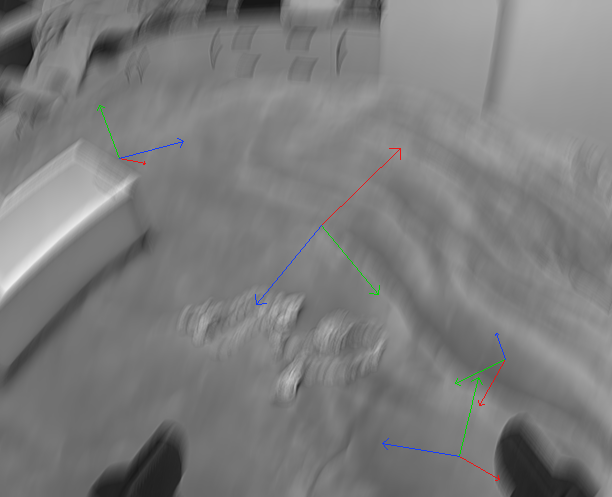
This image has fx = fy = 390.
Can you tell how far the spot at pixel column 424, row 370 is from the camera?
0.306 meters

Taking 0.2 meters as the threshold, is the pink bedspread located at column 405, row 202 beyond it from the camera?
yes

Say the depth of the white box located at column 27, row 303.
0.363 meters

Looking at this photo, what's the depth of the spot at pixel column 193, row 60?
2.092 meters

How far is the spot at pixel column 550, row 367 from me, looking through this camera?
0.268 meters

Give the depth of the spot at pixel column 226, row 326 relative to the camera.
0.378 meters

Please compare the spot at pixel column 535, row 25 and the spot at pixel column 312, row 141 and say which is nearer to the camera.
the spot at pixel column 312, row 141

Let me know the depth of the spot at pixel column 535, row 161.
0.529 meters

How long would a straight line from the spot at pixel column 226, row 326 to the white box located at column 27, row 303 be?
0.247 meters

